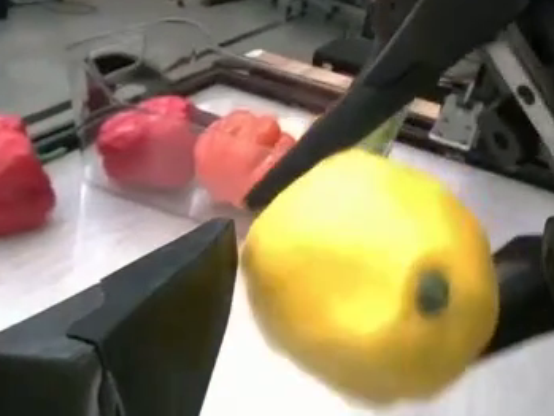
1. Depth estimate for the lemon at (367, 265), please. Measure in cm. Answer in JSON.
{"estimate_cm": 10.0}
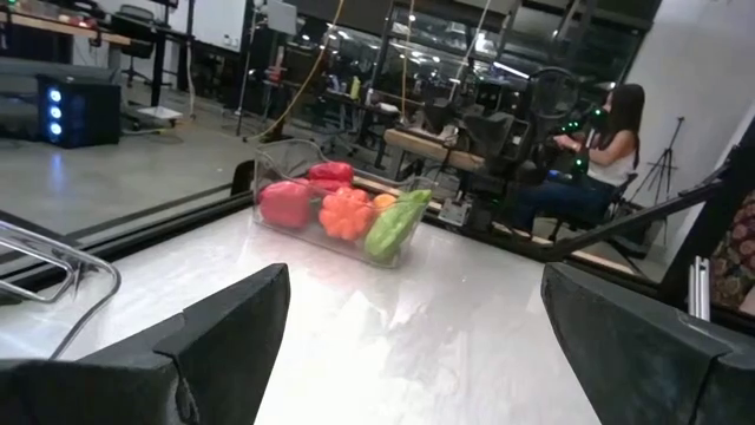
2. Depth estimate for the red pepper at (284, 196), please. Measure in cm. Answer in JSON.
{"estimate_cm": 54.1}
